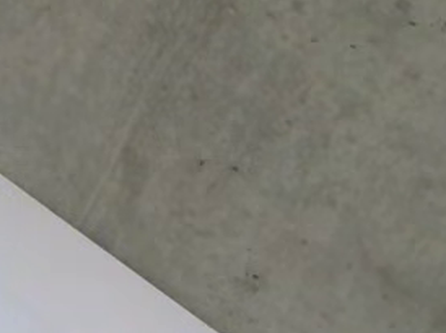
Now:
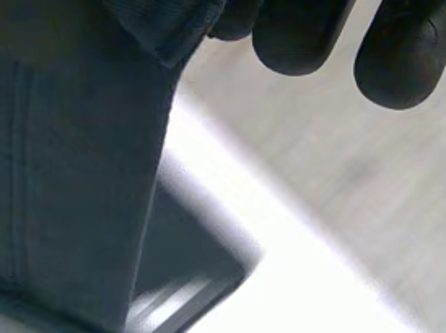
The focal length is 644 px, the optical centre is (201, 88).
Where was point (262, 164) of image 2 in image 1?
[174, 286]
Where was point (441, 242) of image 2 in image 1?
[331, 327]
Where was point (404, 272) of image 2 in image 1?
out of view
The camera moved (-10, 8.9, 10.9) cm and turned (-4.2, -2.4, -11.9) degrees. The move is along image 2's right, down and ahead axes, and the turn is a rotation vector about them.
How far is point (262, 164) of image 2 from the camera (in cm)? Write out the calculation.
In image 1: (174, 286)
Lens distortion: small
Corrected for the turn = (174, 286) rotated by (4.2, 2.4, 11.9) degrees = (167, 229)
Shift in x = 167 - 262 = -95 px
Pixels from centre = 167 - 201 = -34 px
Depth = (focal length * move right - pixels from centre * move ahead) / shift = (644 * (-10) - (-34) * 10.9) / (-95) = (-6440 - (-370.6)) / (-95) = -6069.4 / (-95) = 63.9 cm
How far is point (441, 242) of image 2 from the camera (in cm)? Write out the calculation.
In image 1: (331, 327)
Lens distortion: small
Corrected for the turn = (331, 327) rotated by (4.2, 2.4, 11.9) degrees = (309, 300)
Shift in x = 309 - 441 = -132 px
Pixels from centre = 309 - 201 = 108 px
Depth = (focal length * move right - pixels from centre * move ahead) / shift = (644 * (-10) - 108 * 10.9) / (-132) = (-6440 - 1177.2) / (-132) = -7617.2 / (-132) = 57.7 cm
